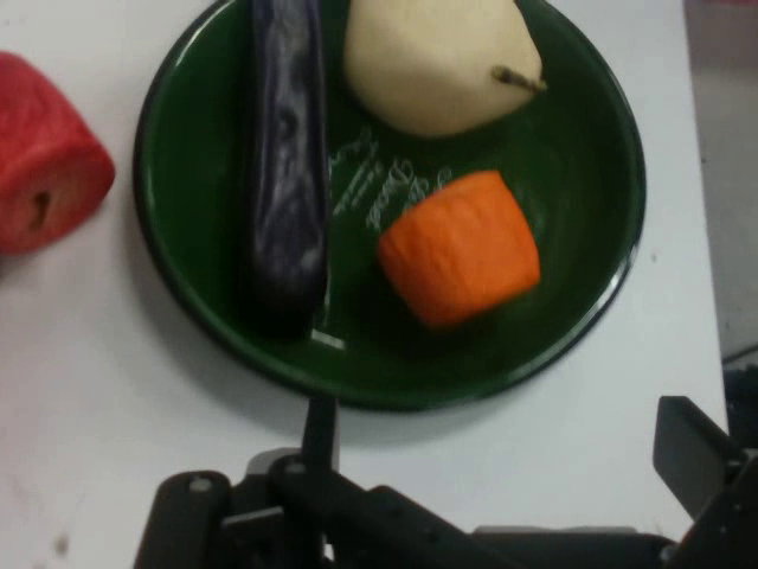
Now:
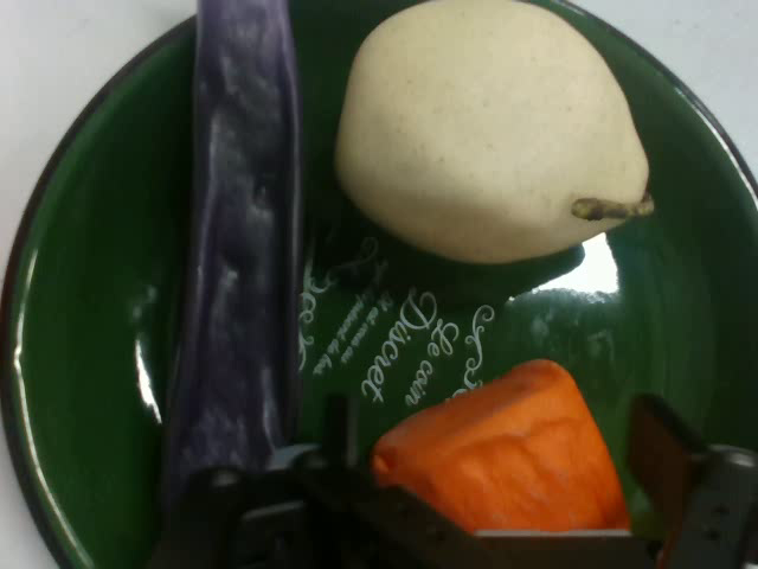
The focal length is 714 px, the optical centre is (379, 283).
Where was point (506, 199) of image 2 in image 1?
[451, 69]
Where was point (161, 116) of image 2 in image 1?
[225, 46]
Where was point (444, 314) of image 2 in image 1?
[418, 174]
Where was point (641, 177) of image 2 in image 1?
[537, 66]
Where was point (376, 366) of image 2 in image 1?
[374, 208]
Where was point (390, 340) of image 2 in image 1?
[383, 192]
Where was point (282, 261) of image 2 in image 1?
[313, 118]
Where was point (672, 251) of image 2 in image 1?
[566, 125]
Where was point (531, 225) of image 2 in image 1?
[468, 88]
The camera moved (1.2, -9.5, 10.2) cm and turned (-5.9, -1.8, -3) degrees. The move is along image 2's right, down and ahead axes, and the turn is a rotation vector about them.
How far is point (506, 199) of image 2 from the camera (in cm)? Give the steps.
In image 1: (451, 69)
Lens distortion: small
With the camera's turn undone = (451, 69) rotated by (5.9, 1.8, 3) degrees = (490, -10)
Parallax in y = -10 - 199 = -209 px
Pixels from centre = -10 - 283 = -293 px
Depth = (focal length * move down - pixels from centre * move ahead) / parallax = (714 * (-9.5) - (-293) * 10.2) / (-209) = (-6783 - (-2988.6)) / (-209) = -3794.4 / (-209) = 18.2 cm
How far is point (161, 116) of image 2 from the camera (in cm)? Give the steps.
In image 1: (225, 46)
Lens distortion: small
With the camera's turn undone = (225, 46) rotated by (5.9, 1.8, 3) degrees = (257, -45)
Parallax in y = -45 - 116 = -161 px
Pixels from centre = -45 - 283 = -328 px
Depth = (focal length * move down - pixels from centre * move ahead) / parallax = (714 * (-9.5) - (-328) * 10.2) / (-161) = (-6783 - (-3345.6)) / (-161) = -3437.4 / (-161) = 21.4 cm
